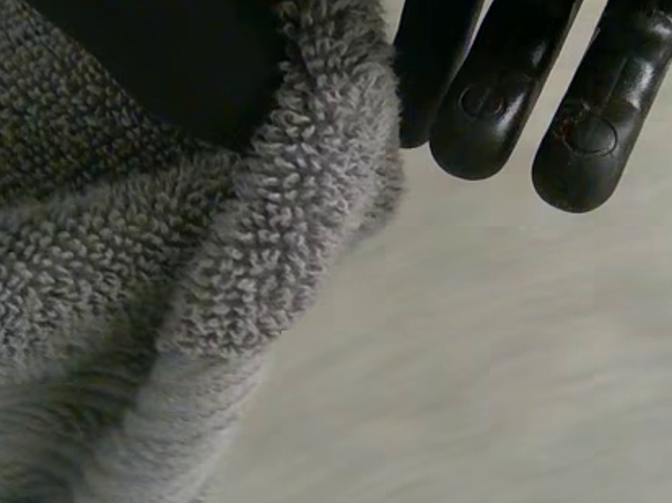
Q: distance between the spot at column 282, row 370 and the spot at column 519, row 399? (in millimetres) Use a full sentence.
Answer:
Going straight from the spot at column 282, row 370 to the spot at column 519, row 399 covers 223 mm.
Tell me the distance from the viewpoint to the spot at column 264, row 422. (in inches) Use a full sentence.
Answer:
Seen from the camera, the spot at column 264, row 422 lies at a depth of 23.9 in.
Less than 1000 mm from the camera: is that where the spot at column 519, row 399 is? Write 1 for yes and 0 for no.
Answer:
1
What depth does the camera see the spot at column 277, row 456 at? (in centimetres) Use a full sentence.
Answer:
The camera is separated from the spot at column 277, row 456 by 61.0 cm.
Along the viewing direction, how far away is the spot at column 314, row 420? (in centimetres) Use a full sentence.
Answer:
Seen from the camera, the spot at column 314, row 420 lies at a depth of 60.7 cm.
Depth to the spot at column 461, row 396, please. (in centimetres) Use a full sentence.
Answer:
The distance between the lens and the spot at column 461, row 396 is 60.4 cm.
